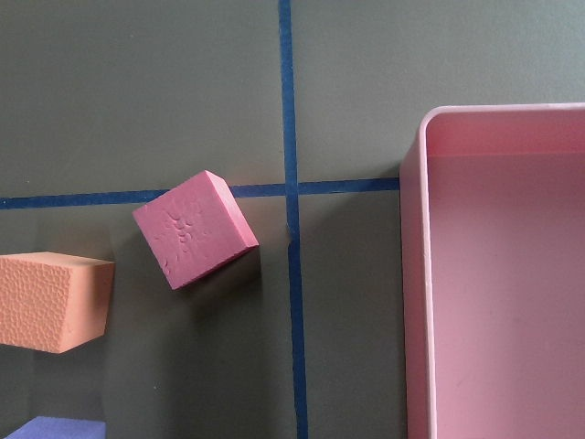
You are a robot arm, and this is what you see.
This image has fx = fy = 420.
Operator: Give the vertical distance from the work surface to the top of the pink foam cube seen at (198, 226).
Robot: 5.8 cm
